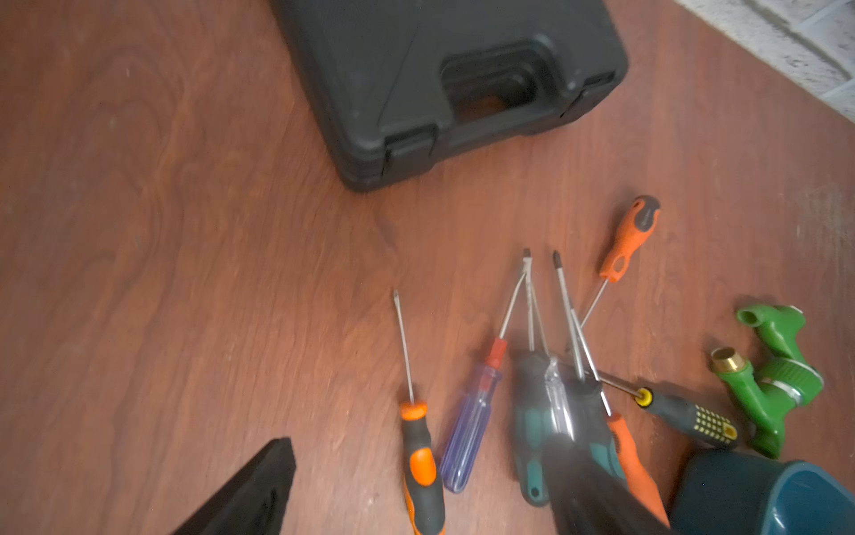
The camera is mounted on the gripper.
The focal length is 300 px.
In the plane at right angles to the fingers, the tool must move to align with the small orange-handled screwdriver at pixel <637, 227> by 19 cm to the right and 0 cm up.
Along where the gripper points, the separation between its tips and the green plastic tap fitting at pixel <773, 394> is 14 cm.
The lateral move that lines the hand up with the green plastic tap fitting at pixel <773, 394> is 34 cm to the right.
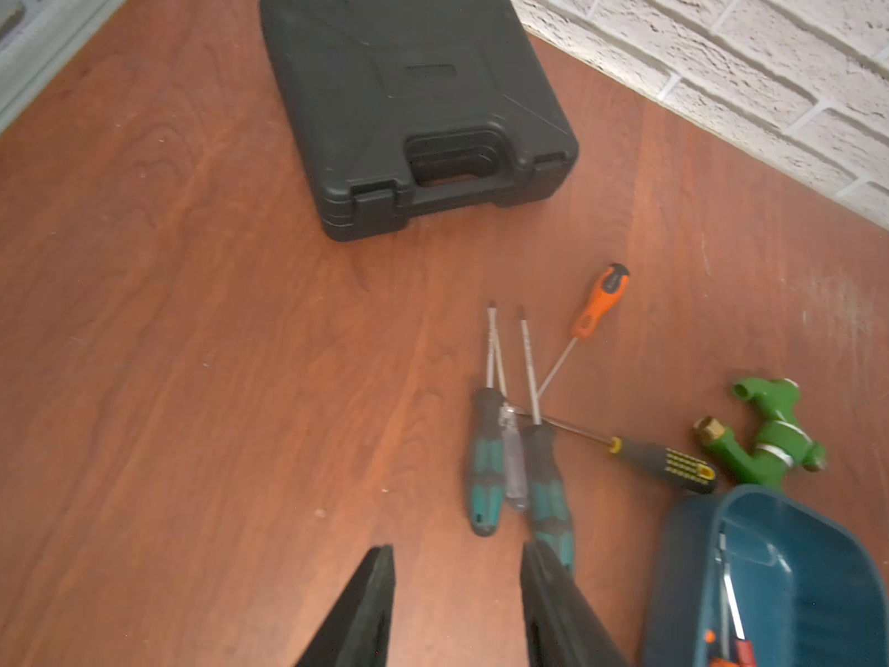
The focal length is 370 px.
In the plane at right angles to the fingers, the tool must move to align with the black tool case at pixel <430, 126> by 3 cm to the left and 10 cm up.
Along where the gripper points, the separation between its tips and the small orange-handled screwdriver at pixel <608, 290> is 28 cm.
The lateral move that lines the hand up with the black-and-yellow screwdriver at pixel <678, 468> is 19 cm to the right.
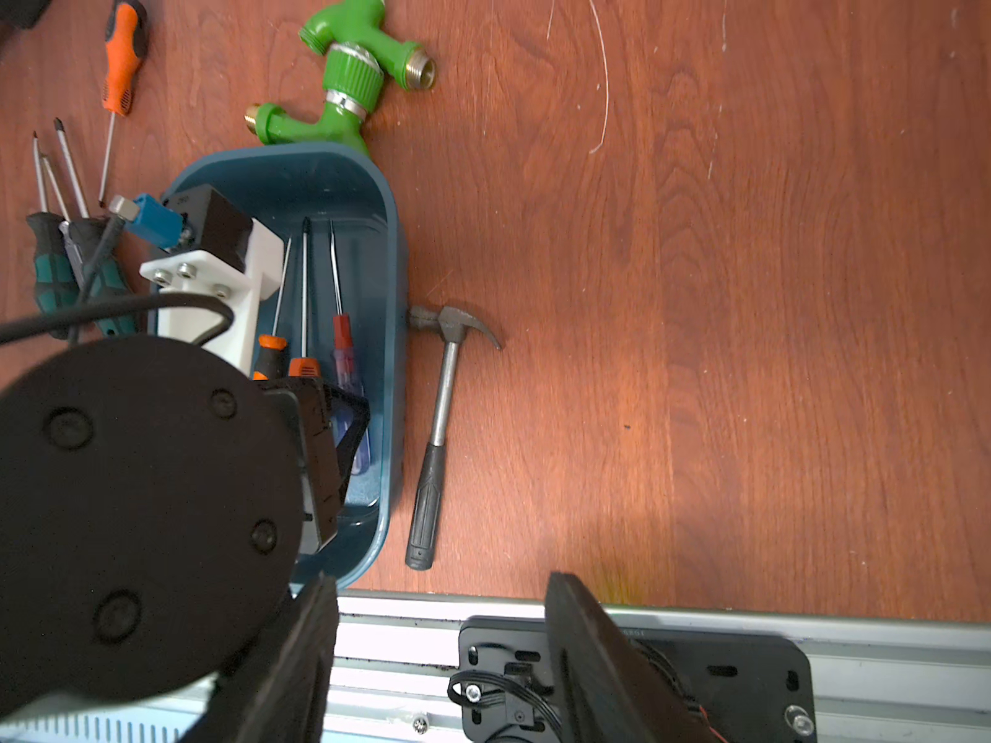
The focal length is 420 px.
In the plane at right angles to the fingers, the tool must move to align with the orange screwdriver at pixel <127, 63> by 26 cm to the left and 14 cm up.
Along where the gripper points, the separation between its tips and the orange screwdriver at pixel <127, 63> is 34 cm.
